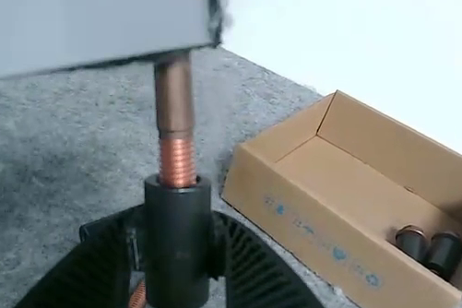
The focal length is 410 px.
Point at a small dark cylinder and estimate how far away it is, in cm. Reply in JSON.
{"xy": [177, 213], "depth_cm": 10.9}
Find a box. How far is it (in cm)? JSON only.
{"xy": [337, 176], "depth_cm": 35.5}
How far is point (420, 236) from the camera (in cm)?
28.5
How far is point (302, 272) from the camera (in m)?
0.267
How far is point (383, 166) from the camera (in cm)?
36.7
